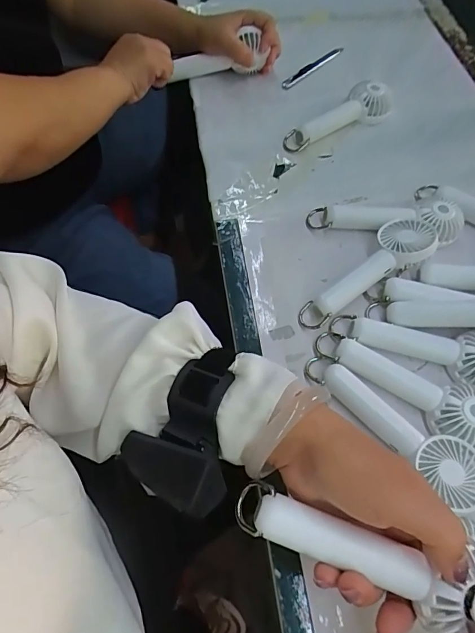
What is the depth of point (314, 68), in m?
0.59
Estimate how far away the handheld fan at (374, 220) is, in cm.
44.9
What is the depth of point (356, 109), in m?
0.51
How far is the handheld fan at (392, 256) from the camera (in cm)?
41.0
